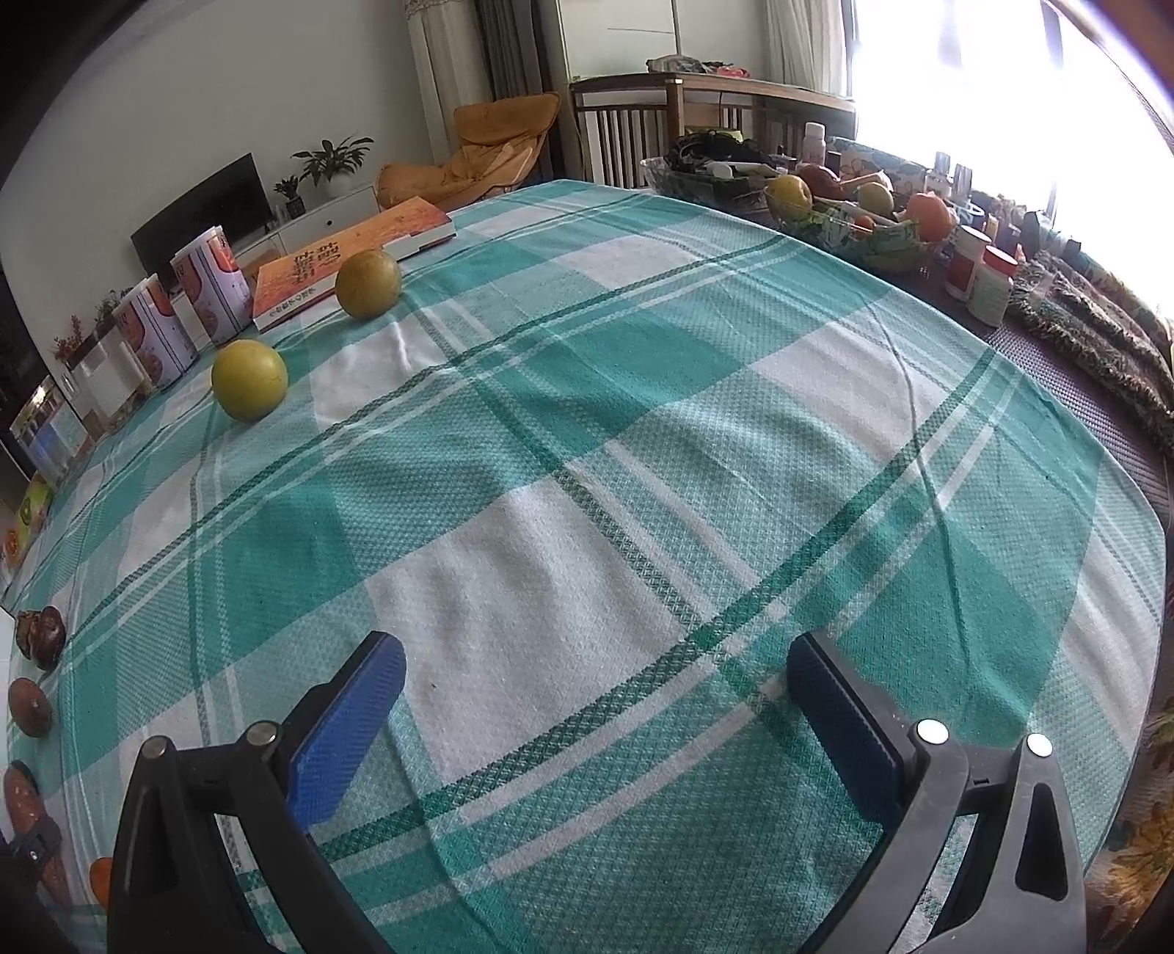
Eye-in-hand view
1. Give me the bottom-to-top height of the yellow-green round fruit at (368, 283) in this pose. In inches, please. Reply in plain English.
It's 1.6 inches tall.
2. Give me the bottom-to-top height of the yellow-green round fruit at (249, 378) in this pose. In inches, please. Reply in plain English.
Its top is 1.8 inches up.
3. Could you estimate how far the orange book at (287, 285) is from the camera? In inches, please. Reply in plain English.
The depth is 12.3 inches.
